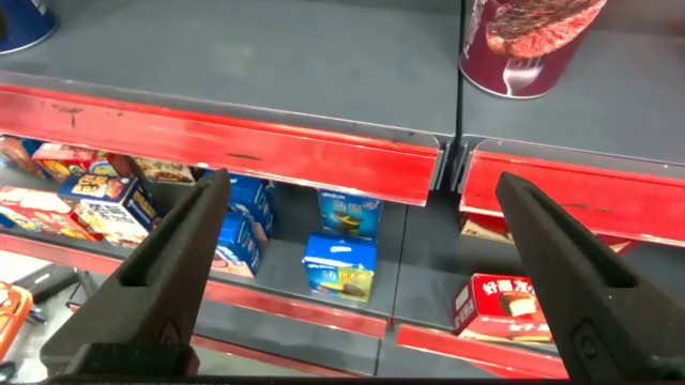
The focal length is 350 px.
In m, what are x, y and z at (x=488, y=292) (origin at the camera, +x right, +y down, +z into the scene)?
(0.188, 0.128, 0.443)

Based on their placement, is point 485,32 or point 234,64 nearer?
point 485,32

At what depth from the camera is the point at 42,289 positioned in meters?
1.021

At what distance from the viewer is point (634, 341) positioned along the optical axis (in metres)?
0.066

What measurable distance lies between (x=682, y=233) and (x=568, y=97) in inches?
3.93

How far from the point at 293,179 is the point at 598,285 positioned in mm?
187

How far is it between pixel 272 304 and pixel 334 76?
0.428 m

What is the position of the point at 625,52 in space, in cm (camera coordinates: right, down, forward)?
(19.6, -9.6, 23.8)

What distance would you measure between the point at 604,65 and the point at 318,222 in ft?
1.518

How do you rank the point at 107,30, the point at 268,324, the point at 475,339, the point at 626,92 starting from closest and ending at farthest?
1. the point at 626,92
2. the point at 107,30
3. the point at 475,339
4. the point at 268,324

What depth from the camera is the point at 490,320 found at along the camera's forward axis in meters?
0.435

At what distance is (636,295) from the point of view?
0.074 metres

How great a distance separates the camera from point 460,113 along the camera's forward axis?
21.5cm

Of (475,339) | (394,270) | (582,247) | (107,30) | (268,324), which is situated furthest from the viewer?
(268,324)

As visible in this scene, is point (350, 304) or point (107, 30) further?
point (350, 304)

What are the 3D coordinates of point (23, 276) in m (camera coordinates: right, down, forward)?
(-0.955, 0.255, 1.044)

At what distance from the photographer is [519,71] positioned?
0.202 metres

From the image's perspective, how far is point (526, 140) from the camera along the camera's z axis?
197 millimetres

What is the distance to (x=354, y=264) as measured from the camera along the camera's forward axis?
0.451 m

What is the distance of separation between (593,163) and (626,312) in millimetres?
151

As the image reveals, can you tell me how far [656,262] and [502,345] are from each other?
281mm

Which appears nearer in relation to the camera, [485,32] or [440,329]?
[485,32]

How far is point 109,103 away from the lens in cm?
24.1
